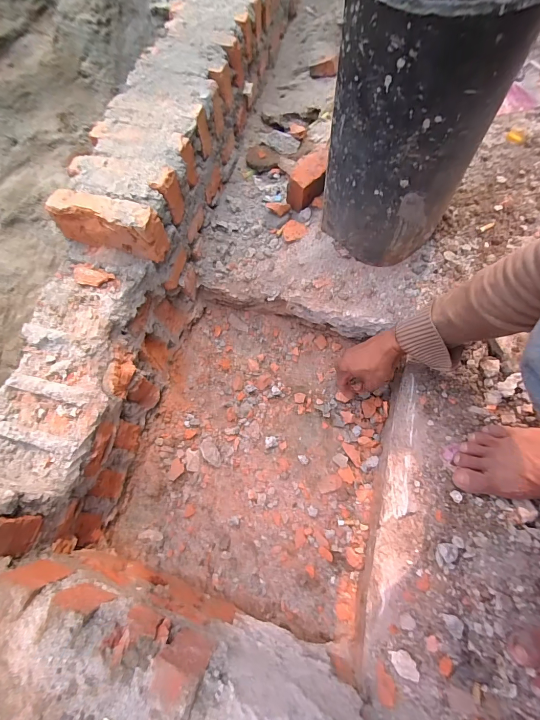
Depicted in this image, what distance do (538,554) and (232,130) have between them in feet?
2.845

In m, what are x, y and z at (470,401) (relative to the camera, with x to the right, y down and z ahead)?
(0.313, 0.065, 0.525)

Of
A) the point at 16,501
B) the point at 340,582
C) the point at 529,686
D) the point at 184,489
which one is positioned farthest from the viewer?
the point at 184,489

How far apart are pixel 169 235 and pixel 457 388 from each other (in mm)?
516

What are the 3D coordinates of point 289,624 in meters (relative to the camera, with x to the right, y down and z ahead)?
(0.030, 0.398, 0.508)

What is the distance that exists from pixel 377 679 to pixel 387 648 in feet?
0.113

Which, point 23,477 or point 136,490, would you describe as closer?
point 23,477

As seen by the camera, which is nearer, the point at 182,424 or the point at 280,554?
the point at 280,554

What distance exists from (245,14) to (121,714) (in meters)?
0.997

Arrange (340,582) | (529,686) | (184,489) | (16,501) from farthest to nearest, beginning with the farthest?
(184,489)
(340,582)
(529,686)
(16,501)

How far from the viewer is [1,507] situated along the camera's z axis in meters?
0.338

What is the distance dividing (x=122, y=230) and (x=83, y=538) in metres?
0.448

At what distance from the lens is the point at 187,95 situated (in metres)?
0.548

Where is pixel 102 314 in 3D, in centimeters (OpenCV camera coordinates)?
(-24.6, -6.7, 49.5)

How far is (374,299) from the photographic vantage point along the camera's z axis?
59.3 centimetres

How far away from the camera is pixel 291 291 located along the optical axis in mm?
628

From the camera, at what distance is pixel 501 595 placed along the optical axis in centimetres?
43.1

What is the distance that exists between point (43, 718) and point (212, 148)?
757mm

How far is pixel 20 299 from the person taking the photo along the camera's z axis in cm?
67.5

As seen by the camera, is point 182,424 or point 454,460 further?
point 182,424

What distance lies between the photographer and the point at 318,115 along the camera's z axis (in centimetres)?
74.5

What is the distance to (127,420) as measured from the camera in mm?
557

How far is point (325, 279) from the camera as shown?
60.4cm
